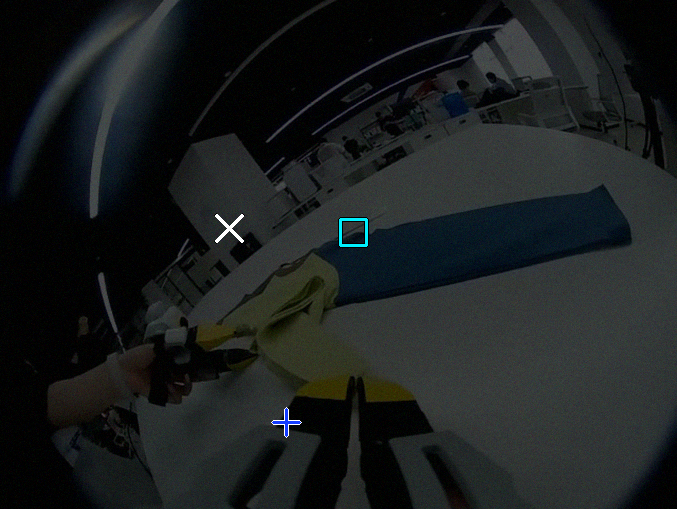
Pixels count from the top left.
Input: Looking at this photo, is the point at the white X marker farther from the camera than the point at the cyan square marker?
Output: yep
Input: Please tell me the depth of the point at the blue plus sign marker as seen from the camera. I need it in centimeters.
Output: 6.3 cm
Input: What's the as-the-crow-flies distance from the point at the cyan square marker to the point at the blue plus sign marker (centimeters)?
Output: 37.8 cm
